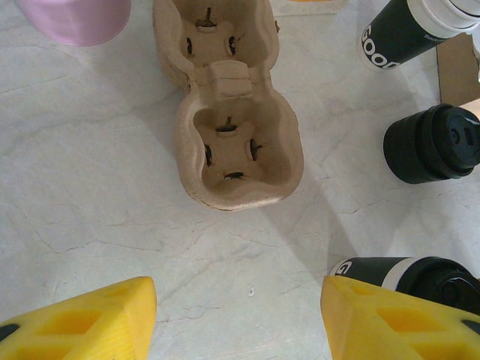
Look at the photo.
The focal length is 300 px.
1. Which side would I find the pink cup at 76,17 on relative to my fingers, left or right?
left
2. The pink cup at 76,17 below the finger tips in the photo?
no
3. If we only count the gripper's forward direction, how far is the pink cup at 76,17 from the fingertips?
23 cm
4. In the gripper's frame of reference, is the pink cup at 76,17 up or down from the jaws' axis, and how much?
up: 9 cm
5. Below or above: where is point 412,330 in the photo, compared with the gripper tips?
below
